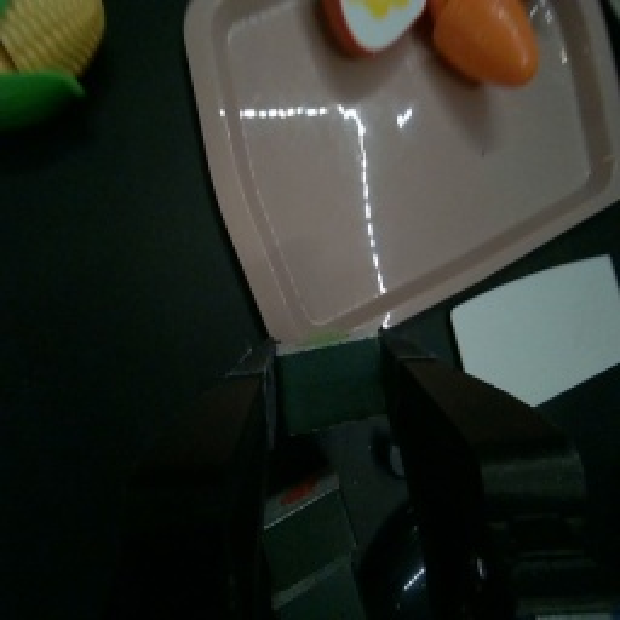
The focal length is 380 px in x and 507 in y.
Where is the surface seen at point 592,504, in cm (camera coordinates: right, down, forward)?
(15.4, 8.1, 20.7)

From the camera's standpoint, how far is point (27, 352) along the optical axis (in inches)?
6.48

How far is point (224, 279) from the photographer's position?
7.08 inches

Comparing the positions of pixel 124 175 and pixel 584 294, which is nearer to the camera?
pixel 124 175

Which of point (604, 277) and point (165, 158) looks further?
point (604, 277)

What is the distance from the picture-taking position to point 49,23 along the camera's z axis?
0.147 m

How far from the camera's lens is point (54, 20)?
148 millimetres

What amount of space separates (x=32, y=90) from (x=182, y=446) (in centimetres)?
13.7

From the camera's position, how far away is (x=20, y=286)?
165 mm

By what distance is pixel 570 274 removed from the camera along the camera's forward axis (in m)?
0.210

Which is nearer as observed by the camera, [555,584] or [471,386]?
[555,584]

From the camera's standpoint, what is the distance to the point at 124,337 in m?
0.172

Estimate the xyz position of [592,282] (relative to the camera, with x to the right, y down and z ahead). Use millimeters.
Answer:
(157, -11, 212)

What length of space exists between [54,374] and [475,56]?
0.220 metres

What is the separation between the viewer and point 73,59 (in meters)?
0.156

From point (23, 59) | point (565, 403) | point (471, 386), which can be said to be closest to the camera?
point (471, 386)

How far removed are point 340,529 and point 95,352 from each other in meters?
0.121

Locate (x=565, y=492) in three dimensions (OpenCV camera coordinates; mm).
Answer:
(48, 26, 71)

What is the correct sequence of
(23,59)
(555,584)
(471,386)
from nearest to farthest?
1. (555,584)
2. (471,386)
3. (23,59)

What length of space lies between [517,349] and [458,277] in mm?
45

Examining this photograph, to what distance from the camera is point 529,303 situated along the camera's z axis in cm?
20.4

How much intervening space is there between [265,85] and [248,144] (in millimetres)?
24

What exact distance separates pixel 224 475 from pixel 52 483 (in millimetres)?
137
